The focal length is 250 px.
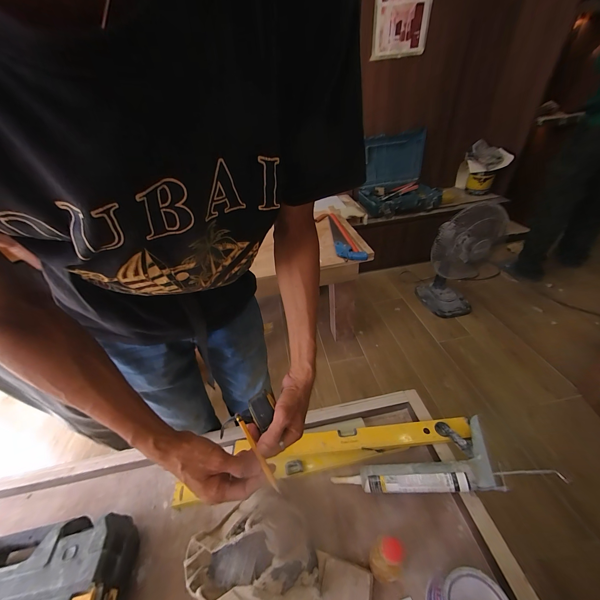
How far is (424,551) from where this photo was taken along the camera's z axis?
1.735 ft

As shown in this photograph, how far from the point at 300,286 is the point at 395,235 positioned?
5.645ft

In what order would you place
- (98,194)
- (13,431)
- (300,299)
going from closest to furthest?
(98,194), (300,299), (13,431)

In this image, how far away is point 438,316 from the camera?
1495mm

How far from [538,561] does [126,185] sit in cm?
142.8

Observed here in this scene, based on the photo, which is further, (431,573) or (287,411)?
(431,573)

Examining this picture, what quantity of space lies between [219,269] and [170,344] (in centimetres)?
23.2

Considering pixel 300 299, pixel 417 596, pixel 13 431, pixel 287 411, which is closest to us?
pixel 287 411

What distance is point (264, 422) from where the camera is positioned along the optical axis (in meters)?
0.37

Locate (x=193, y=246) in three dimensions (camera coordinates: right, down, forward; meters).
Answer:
(-0.104, -0.052, 0.246)

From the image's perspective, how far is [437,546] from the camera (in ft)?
1.75

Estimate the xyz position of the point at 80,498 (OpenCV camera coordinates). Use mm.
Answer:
(-561, 509, 645)

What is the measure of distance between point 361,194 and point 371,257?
3.227 ft

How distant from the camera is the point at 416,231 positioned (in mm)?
1706

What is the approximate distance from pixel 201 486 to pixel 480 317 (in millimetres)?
1585

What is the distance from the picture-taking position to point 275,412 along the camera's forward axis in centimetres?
36.5

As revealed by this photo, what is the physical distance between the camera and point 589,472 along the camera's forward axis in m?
0.92

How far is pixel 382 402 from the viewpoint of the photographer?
741 millimetres

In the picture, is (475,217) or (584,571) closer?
(584,571)

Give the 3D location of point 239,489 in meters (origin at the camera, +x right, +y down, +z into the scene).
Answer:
(-0.076, 0.241, 0.321)

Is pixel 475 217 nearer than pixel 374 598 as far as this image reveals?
No

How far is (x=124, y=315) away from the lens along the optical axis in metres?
0.39

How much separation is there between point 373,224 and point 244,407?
6.102 ft
